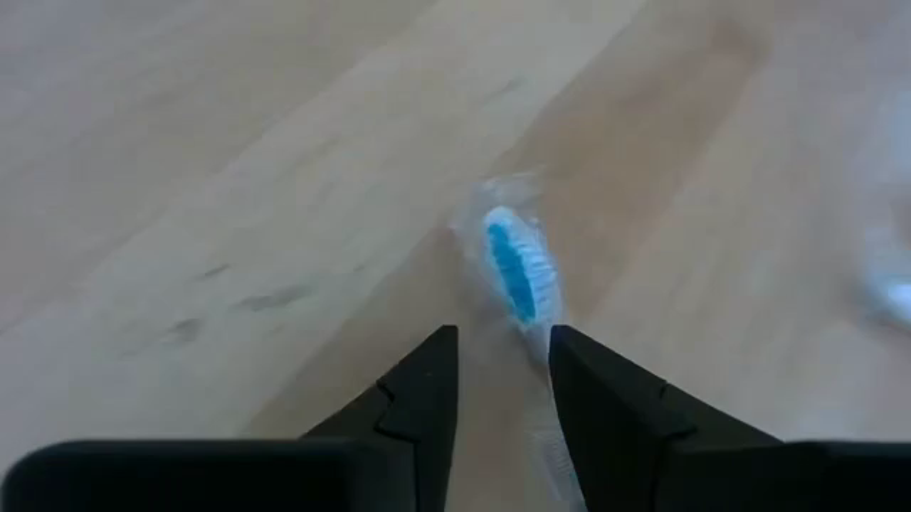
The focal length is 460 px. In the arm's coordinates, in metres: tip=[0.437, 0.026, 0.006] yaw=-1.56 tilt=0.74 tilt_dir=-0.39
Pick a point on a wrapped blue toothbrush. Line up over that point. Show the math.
Wrapped blue toothbrush: pixel (514, 270)
Spot straight below the gripper: (488, 345)
Gap right in the image ≈ 0.005 m
Gap up in the image ≈ 0.019 m
Image right, in the arm's axes = (cos(yaw), sin(yaw)) = (cos(-1.56), sin(-1.56)) = (0.011, -1.000)
Image up, in the arm's axes = (-sin(yaw), cos(yaw)) = (1.000, 0.011)
Move = gap right · image right + gap up · image up = 0.005 · (0.011, -1.000) + 0.019 · (1.000, 0.011) = (0.019, -0.005) m
Goal = tip + move = (0.437, 0.026) + (0.019, -0.005) = (0.456, 0.021) m
Length of the move = √(0.019² + (-0.005)²) = 0.01965 m
Lined up before the move (within 0.02 m)? 0.01965 < 0.02, so yes
